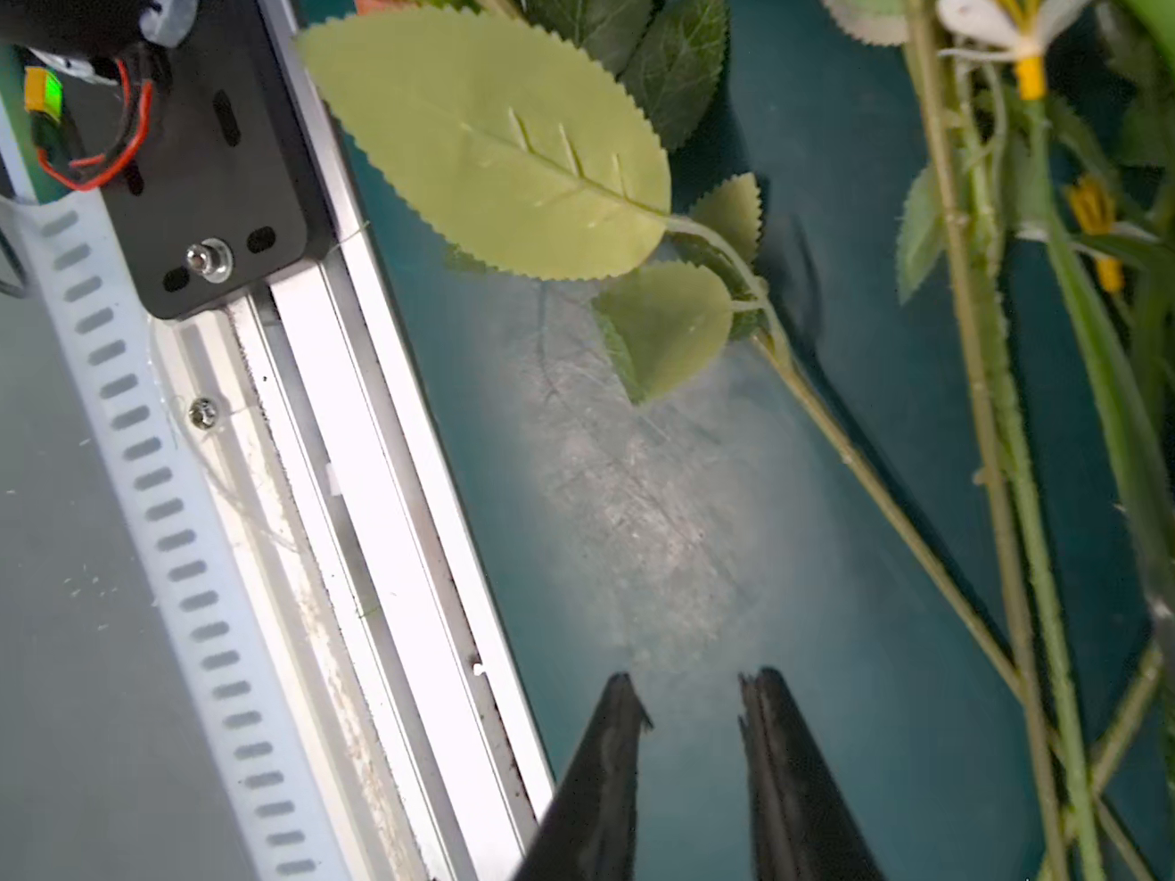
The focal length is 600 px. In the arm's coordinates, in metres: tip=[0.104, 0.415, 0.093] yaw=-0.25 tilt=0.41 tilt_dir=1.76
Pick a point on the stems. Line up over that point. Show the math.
Stems: pixel (1034, 529)
Where the gripper would land: (733, 541)
Gap right in the image ≈ 0.079 m
Gap up in the image ≈ 0.011 m
Image right, in the arm's axes = (cos(yaw), sin(yaw)) = (cos(-0.25), sin(-0.25)) = (0.969, -0.247)
Image up, in the arm's axes = (-sin(yaw), cos(yaw)) = (0.247, 0.969)
Move = gap right × image right + gap up × image up = 0.079 × (0.969, -0.247) + 0.011 × (0.247, 0.969) = (0.079, -0.009) m
Target = tip + move = (0.104, 0.415) + (0.079, -0.009) = (0.183, 0.406) m
Distance to move = √(0.079² + (-0.009)²) = 0.080 m
Already lined up (within 0.02 m)? 0.080 ≥ 0.02, so no
